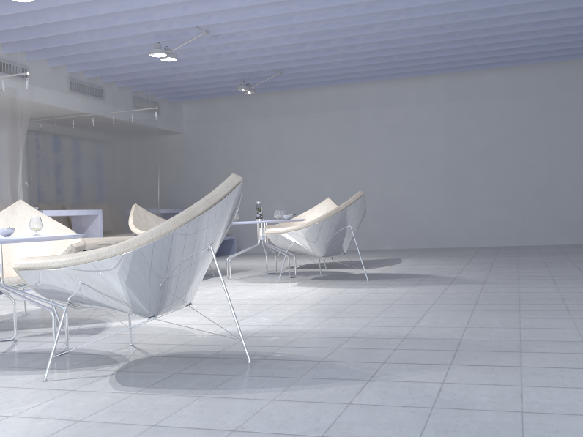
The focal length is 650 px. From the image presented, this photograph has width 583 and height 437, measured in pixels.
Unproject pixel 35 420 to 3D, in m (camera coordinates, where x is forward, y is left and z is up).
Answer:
(1.98, 0.77, -0.61)

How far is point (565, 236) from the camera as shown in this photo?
8873mm

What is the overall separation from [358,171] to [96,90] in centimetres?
391

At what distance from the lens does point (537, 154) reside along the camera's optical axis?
8.97m

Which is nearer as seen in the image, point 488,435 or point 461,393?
point 488,435

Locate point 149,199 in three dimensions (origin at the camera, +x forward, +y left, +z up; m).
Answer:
(8.07, 1.75, 0.24)

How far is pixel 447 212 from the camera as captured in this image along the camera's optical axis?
9.39 m

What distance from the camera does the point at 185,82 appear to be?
9084mm

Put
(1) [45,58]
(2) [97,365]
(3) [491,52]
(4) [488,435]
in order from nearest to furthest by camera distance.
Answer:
1. (4) [488,435]
2. (2) [97,365]
3. (1) [45,58]
4. (3) [491,52]

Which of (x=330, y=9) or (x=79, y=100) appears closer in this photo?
(x=330, y=9)

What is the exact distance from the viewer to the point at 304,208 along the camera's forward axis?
10.1 meters

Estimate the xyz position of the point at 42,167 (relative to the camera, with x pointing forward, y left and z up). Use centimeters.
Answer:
(860, 327, 67)

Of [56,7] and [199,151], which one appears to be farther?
[199,151]

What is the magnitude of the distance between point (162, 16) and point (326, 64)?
2.90 metres

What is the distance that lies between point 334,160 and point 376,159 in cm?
66

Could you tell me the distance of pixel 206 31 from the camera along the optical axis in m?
6.43

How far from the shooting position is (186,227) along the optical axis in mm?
2407

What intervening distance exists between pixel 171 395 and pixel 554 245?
770 centimetres

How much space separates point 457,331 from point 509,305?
844 mm

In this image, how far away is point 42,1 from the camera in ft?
18.4

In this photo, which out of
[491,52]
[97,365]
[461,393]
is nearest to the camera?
[461,393]

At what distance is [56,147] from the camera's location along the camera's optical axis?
8523 mm

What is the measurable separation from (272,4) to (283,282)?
259 cm
